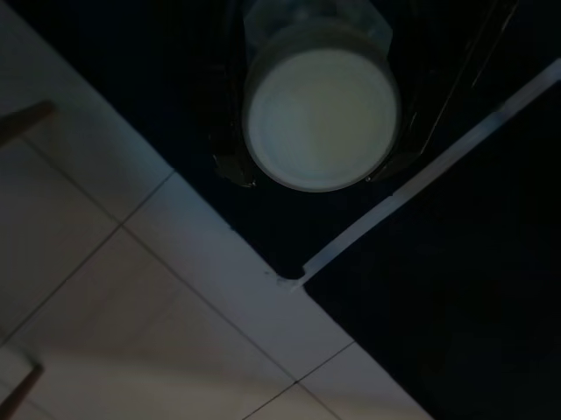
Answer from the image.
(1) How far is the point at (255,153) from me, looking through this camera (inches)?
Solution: Roughly 3.1 inches
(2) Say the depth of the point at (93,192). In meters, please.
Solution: Roughly 0.803 meters
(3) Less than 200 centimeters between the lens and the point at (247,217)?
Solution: Yes
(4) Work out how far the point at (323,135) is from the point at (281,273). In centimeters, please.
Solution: Roughly 77.5 centimeters
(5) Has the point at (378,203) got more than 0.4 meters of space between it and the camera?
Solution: Yes
